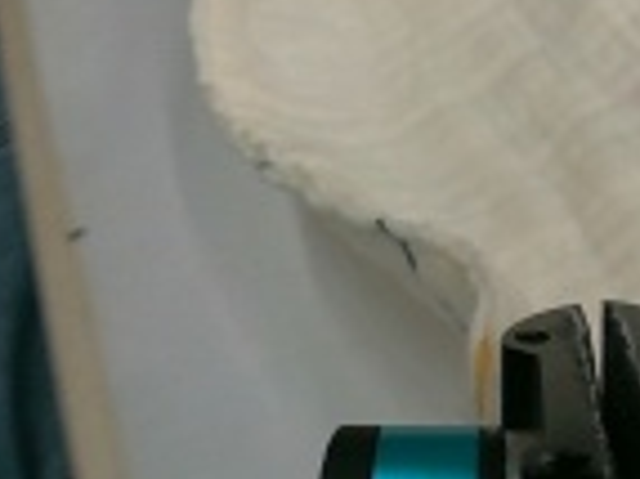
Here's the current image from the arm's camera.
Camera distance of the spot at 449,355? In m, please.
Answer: I'd estimate 0.186 meters.
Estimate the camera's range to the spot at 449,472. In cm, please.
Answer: The camera is 8.2 centimeters from the spot at 449,472.
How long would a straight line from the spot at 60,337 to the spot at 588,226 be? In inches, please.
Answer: The distance is about 4.2 inches.
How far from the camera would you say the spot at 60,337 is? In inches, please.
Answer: About 8.1 inches.
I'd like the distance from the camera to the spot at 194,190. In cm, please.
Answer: It's 22.8 centimeters away.
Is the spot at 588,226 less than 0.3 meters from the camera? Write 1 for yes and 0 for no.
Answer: 1
